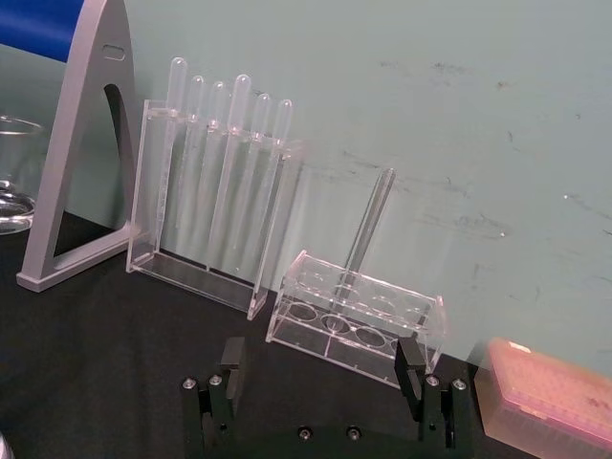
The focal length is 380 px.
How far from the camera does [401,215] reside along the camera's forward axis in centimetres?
39.3

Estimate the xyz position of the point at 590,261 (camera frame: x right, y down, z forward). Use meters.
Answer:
(0.274, 0.030, 0.356)

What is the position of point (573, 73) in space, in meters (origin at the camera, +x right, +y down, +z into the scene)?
(0.231, -0.134, 0.319)

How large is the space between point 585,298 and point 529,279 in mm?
54

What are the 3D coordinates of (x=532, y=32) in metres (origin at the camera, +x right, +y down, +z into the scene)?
(0.195, -0.169, 0.318)

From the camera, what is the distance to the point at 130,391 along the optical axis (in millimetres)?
274

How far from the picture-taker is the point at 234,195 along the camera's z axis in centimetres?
43.6

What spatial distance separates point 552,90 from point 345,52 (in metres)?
0.187

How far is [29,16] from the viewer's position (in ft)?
1.098

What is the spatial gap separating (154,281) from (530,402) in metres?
0.374

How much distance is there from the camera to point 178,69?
0.354 meters

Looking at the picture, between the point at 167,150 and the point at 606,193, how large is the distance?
42.2cm

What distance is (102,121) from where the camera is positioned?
1.507ft

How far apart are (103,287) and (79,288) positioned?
0.83 inches

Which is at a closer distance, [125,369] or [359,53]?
[125,369]

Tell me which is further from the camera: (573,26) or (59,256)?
(59,256)

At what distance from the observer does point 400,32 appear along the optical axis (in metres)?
0.346

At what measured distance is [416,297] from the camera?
16.12 inches

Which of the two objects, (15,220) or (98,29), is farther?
(15,220)

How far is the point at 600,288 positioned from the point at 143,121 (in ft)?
1.536

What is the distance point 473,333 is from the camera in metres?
0.408
